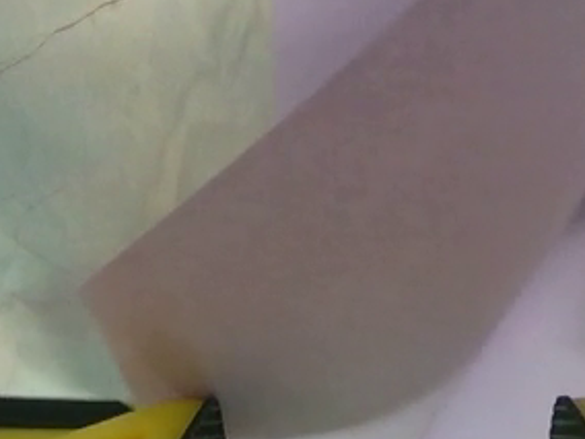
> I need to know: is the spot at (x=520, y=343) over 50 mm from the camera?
yes
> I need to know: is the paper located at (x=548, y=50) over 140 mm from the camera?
no
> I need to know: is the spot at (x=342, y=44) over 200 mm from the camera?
no
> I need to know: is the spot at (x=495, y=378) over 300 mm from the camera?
no
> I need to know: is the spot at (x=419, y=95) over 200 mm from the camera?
no
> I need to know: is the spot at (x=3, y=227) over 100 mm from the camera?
yes
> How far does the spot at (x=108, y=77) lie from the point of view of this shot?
I'd say 147 mm.
